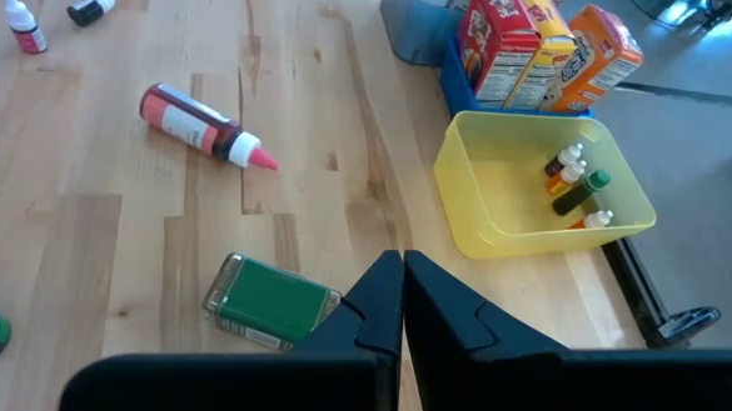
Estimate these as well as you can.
Q1. Between the surface at <652, 46> and the surface at <472, 241>, what's the distance? No need to be exact.
A1. 228 centimetres

Q2. What distance is the surface at <81, 94> from the camera at? No need to be exact.
A2. 35 centimetres

Q3. Between the surface at <559, 287> and the surface at <652, 46>, which is at greater depth?
A3. The surface at <652, 46>

Q4. So which is further, the surface at <319, 337> or the surface at <635, 154>?
A4. The surface at <635, 154>

Q5. Going by depth from the camera, is the surface at <472, 241> the nearer one relative to the surface at <727, 15>?
A5. Yep

Q6. How far would I have to move to get from the surface at <559, 287> to the surface at <727, 15> in a straight line? No need to be exact.
A6. 282 centimetres

Q7. Estimate, in the real 3D scene, the distance from the surface at <81, 94> to the surface at <319, 337>. No need to be exact.
A7. 39 centimetres

